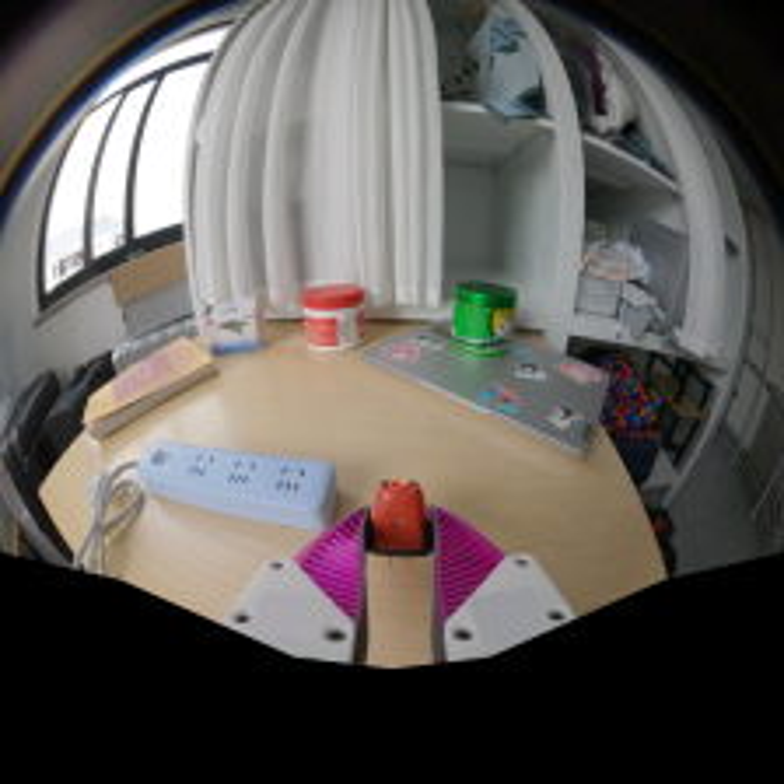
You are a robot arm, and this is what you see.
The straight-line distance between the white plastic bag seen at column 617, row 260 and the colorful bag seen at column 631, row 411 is 380 mm.
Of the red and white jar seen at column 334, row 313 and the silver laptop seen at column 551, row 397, the red and white jar is taller.
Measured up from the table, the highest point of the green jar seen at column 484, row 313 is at 101 mm.
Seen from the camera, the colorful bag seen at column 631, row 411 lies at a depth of 602 mm.
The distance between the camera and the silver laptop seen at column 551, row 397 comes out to 319 mm.
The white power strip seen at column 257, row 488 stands 34 mm high.
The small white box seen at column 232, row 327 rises 78 mm from the table.
